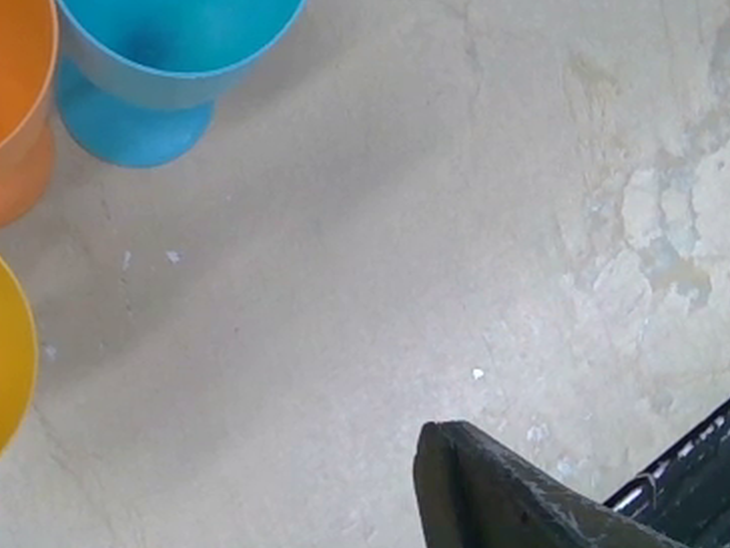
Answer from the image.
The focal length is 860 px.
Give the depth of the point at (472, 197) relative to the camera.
The point at (472, 197) sits about 45.4 cm away.
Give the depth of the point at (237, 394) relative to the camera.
The point at (237, 394) sits about 40.7 cm away.
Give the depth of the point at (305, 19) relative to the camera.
The point at (305, 19) sits about 43.0 cm away.
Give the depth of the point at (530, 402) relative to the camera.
The point at (530, 402) sits about 45.7 cm away.
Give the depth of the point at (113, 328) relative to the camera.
The point at (113, 328) sits about 38.9 cm away.
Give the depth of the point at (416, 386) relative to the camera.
The point at (416, 386) sits about 43.7 cm away.
